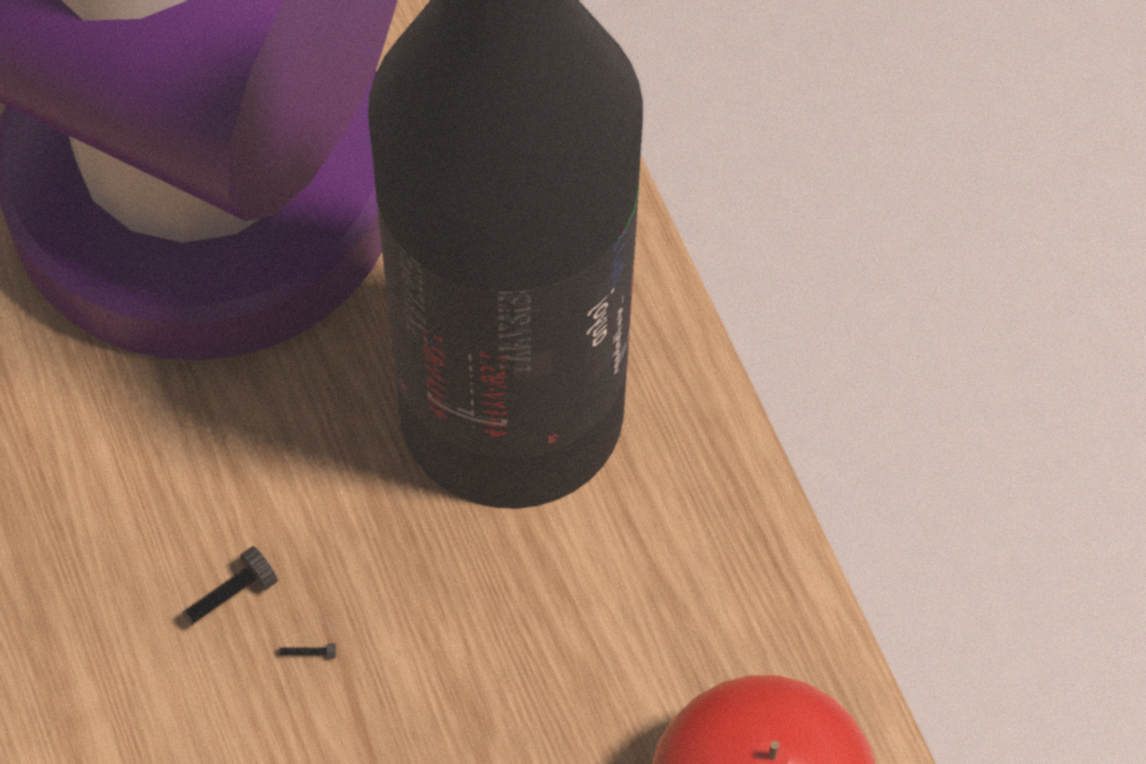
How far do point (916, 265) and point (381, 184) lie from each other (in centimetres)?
120.1

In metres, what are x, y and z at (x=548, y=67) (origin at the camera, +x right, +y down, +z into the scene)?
(-0.006, -0.081, 0.694)

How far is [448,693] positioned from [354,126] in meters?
0.198

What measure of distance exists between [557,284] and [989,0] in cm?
131.9

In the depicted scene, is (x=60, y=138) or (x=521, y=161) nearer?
(x=521, y=161)

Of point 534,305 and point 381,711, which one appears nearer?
point 534,305

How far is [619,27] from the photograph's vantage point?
1.996 metres

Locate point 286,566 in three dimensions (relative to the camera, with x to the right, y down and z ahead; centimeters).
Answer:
(-9.4, 6.0, 87.9)

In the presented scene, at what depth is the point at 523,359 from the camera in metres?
0.792

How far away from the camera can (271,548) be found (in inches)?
34.70

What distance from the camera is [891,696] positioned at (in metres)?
0.861

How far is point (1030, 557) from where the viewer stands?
180.7 cm

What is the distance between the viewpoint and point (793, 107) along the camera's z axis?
77.41 inches

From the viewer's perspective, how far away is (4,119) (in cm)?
91.5

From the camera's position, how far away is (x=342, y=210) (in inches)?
35.39

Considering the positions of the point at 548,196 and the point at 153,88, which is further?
the point at 153,88

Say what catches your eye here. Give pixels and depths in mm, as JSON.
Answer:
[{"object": "bolt", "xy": [310, 650], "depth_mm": 862}]

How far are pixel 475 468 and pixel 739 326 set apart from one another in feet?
3.390
